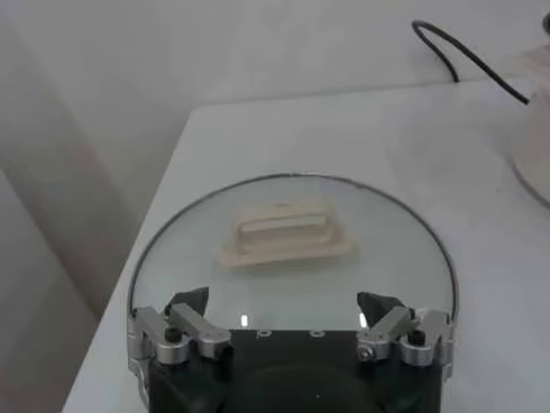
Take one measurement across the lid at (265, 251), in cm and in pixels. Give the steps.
Real span ≈ 28.1 cm
Endpoints: (145, 251), (445, 251)
Span in the image = 445 − 145 = 300 px
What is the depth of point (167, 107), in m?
0.636
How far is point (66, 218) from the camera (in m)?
0.770
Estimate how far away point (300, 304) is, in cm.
30.2
